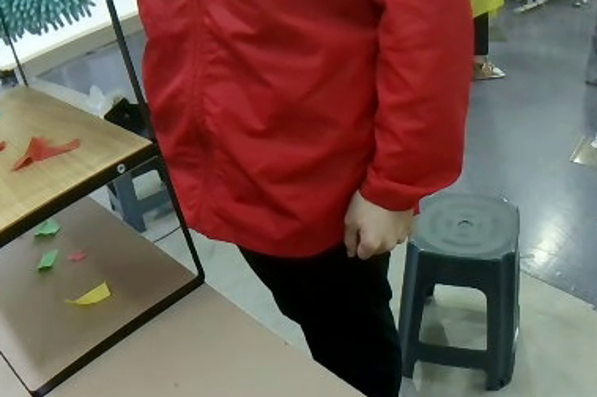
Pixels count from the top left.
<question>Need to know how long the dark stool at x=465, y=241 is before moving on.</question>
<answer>about 43.2 cm</answer>
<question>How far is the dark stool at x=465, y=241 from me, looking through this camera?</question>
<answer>about 127.2 cm</answer>
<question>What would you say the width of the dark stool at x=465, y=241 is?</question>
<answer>about 27.4 cm</answer>
